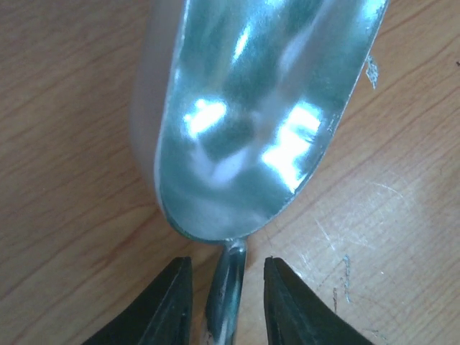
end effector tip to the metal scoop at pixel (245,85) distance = 7 centimetres
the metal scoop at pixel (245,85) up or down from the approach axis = up
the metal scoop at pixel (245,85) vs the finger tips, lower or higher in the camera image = higher
